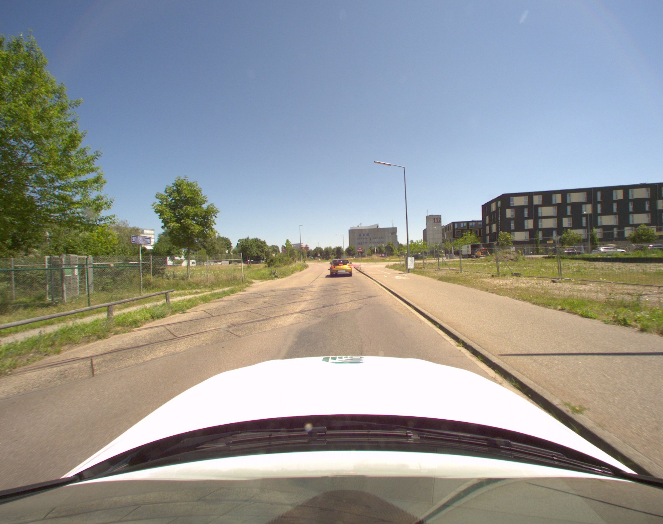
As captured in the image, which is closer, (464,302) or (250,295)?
(464,302)

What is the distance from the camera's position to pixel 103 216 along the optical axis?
10.3 m

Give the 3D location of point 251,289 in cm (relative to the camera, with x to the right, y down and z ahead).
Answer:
(-424, 145, 1368)

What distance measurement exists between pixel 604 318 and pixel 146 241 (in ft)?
50.2

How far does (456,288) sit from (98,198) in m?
13.8

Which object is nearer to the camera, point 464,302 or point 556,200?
point 464,302

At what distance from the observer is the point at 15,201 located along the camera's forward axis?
8.89 m

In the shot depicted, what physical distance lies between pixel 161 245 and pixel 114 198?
68.7 metres

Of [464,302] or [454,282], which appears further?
[454,282]

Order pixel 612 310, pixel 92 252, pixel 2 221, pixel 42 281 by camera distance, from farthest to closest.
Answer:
pixel 92 252 > pixel 42 281 > pixel 2 221 > pixel 612 310

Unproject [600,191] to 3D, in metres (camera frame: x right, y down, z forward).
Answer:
(65.75, -16.94, 59.94)

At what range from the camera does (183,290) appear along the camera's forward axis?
15075 millimetres

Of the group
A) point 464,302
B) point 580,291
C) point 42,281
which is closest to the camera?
point 464,302

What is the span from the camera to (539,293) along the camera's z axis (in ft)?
26.7

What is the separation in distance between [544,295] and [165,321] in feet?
36.3

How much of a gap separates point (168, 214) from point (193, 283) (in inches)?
171

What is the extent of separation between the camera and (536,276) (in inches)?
519

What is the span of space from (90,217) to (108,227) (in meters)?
0.69

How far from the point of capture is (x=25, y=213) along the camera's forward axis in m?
9.31

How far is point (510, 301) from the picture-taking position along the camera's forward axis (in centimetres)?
721

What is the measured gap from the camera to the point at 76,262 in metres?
12.2

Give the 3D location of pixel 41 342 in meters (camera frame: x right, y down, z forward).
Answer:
(-5.23, 1.43, 4.80)

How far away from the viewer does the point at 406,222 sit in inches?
785
